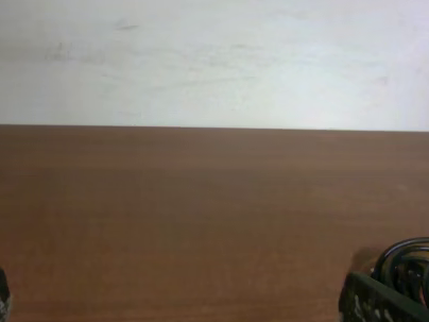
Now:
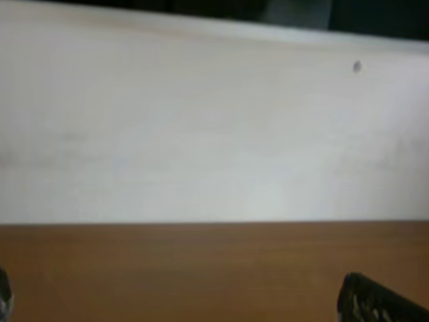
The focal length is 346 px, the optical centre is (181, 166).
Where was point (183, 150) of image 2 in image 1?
[247, 42]
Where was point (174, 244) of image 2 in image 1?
[235, 148]
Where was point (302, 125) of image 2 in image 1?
[395, 11]
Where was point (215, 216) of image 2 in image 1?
[280, 122]
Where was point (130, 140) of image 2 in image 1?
[187, 31]
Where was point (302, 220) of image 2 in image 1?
[381, 130]
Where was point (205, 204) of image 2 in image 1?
[270, 108]
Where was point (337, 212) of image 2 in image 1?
[425, 121]
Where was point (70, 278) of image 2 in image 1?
[126, 174]
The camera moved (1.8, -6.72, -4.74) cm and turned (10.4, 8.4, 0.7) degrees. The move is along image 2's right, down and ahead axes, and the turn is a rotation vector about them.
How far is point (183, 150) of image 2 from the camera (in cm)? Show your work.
In image 1: (247, 42)
Lens distortion: small
With the camera's turn undone = (247, 42) rotated by (-10.4, -8.4, -0.7) degrees = (193, 110)
Disparity in y = 110 - 150 = -40 px
Pixels from centre = 110 - 166 = -56 px
Depth = (focal length * move down - pixels from centre * move ahead) / disparity = (346 * (-6.72) - (-56) * (-4.74)) / (-40) = (-2325.12 - 265.44) / (-40) = -2590.56 / (-40) = 64.8 cm
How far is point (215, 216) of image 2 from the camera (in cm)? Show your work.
In image 1: (280, 122)
Lens distortion: small
With the camera's turn undone = (280, 122) rotated by (-10.4, -8.4, -0.7) degrees = (226, 185)
Disparity in y = 185 - 216 = -31 px
Pixels from centre = 185 - 166 = 19 px
Depth = (focal length * move down - pixels from centre * move ahead) / disparity = (346 * (-6.72) - 19 * (-4.74)) / (-31) = (-2325.12 - (-90.06)) / (-31) = -2235.06 / (-31) = 72.1 cm
